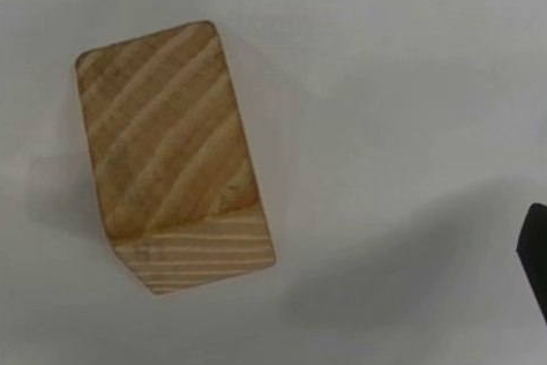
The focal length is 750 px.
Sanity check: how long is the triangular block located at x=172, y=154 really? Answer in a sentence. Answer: It comes to about 4.5 centimeters.
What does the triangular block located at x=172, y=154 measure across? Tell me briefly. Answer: Somewhere near 2.5 centimeters.
